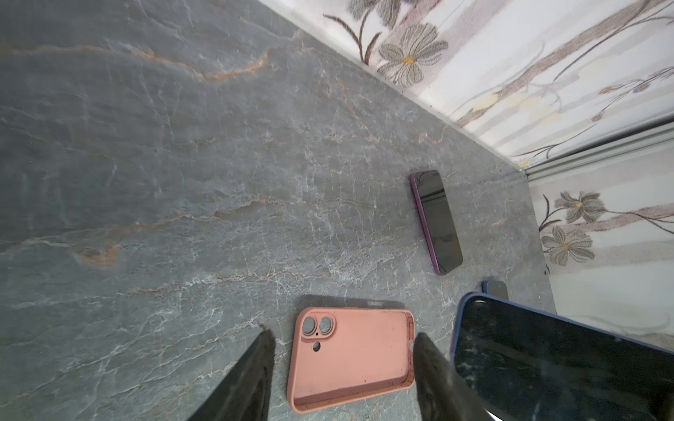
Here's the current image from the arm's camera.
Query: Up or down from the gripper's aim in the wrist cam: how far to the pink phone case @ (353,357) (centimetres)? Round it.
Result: down 14
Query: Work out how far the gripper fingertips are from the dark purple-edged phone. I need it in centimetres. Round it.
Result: 29
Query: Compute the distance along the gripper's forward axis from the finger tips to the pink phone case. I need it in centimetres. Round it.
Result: 8
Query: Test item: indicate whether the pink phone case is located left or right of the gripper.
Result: right
